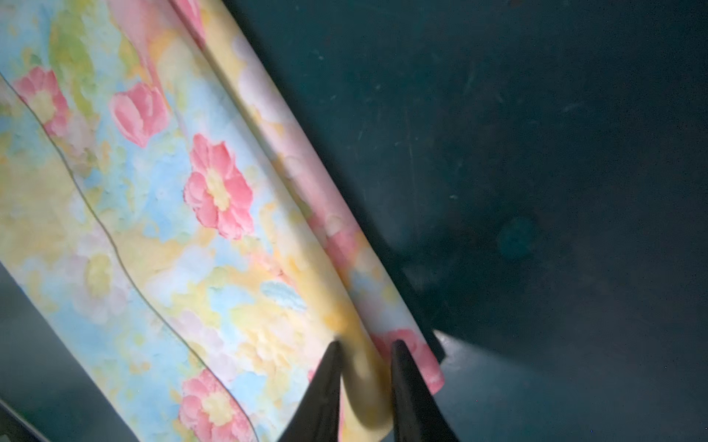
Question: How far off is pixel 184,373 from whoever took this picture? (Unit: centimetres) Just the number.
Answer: 13.6

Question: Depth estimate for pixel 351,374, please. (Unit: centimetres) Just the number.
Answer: 8.9

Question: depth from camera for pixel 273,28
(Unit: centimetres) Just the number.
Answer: 10.9

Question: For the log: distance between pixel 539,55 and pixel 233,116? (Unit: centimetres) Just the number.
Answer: 10.8

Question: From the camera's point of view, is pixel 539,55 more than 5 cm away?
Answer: yes

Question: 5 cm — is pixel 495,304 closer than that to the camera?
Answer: no

